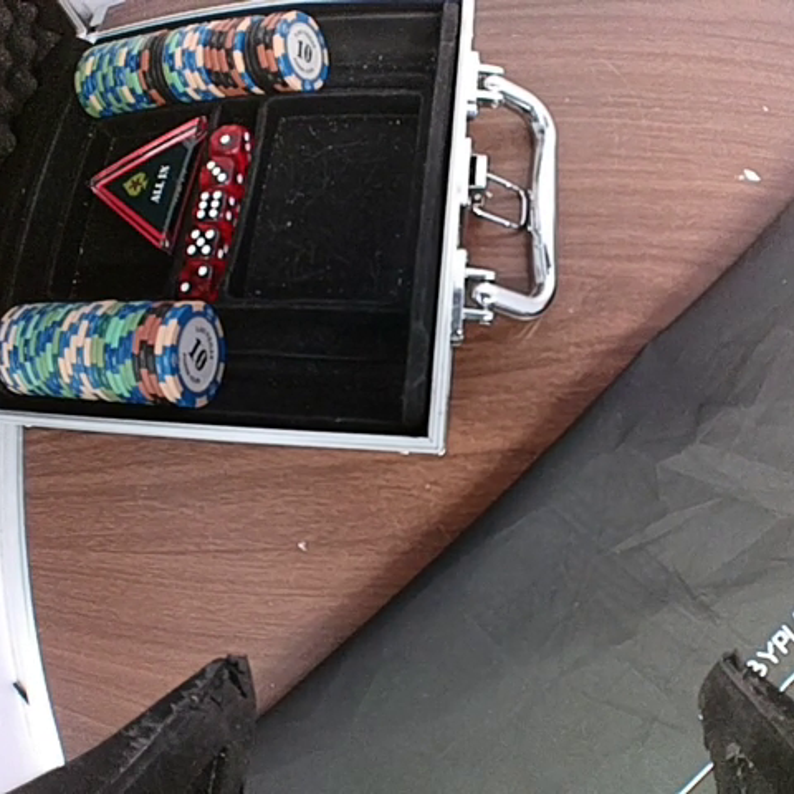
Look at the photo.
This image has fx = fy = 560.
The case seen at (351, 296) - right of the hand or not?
No.
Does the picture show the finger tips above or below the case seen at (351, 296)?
Below.
